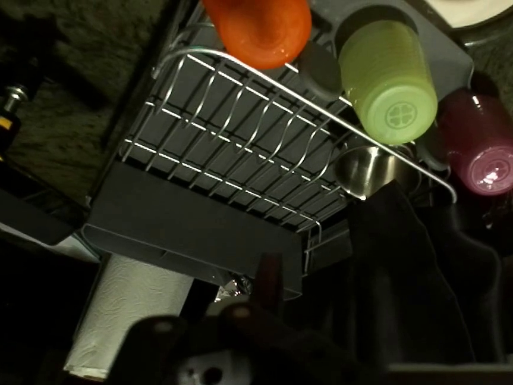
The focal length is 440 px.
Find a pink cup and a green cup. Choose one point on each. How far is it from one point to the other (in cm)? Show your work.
Pink cup: pixel (487, 158), depth ≈ 37.8 cm
Green cup: pixel (390, 91), depth ≈ 31.0 cm
Gap across the image ≈ 10.4 cm
Depth gap = 37.8 - 31.0 = 6.8 cm
Distance = √(gap across the image² + depth gap²) = √(10.4² + 6.8²) = 12.4 cm
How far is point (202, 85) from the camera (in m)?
0.451
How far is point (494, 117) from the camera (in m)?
0.401
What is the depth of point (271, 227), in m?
0.669
